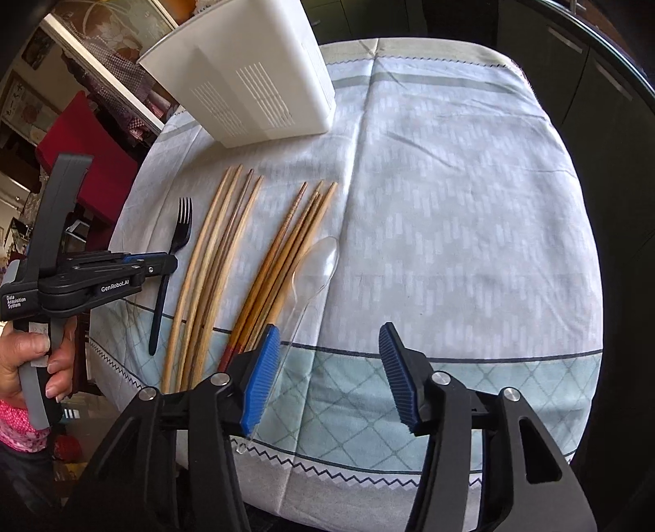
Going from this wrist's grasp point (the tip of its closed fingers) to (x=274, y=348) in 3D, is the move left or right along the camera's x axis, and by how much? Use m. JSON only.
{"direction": "left", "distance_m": 0.024}

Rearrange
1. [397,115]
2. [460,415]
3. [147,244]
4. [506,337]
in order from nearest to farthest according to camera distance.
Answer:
1. [460,415]
2. [506,337]
3. [397,115]
4. [147,244]

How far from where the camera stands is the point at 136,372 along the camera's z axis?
0.688 feet

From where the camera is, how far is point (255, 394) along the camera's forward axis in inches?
2.92

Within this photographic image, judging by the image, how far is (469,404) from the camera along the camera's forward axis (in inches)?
2.45

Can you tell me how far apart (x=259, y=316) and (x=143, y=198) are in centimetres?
28.9

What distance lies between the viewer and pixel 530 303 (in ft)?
0.424

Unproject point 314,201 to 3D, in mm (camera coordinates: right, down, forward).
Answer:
(-9, -56, 198)

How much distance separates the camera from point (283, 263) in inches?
7.39

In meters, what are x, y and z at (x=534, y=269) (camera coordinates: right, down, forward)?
(0.148, -0.001, 0.134)

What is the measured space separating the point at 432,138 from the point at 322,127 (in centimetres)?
10.1

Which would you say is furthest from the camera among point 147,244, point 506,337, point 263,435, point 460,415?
point 147,244

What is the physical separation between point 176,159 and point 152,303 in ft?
0.685

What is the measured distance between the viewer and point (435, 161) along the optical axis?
0.177m

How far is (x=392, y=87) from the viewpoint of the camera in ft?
0.699

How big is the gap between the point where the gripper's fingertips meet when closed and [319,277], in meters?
0.058

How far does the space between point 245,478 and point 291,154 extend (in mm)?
292

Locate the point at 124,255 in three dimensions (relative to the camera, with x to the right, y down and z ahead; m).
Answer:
(-0.193, -0.014, 0.186)

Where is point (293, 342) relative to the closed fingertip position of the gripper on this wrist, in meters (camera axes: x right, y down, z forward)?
(-0.023, 0.014, 0.041)

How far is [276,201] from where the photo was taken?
0.209 meters

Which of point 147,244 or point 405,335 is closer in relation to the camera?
point 405,335

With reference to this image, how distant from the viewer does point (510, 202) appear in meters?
0.150

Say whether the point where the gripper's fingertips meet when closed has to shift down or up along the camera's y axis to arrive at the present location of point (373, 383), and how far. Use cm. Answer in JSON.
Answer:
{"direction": "down", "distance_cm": 3.6}

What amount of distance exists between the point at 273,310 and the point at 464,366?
137mm

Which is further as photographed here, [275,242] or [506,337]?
[275,242]

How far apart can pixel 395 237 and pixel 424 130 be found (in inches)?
4.35

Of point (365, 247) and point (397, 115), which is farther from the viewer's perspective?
point (397, 115)
